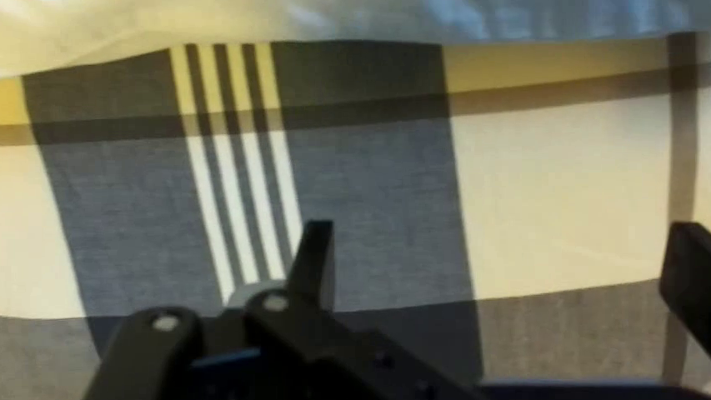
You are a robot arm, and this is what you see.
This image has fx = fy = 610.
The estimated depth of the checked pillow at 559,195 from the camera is 0.229 m.
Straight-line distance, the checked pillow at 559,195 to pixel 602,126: 0.030 m.
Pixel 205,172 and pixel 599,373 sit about 0.186 m from each other.
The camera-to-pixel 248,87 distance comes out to 0.215 m.
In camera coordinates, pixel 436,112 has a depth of 0.216 m.
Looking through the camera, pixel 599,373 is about 0.264 m away.
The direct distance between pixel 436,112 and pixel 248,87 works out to 0.067 m.
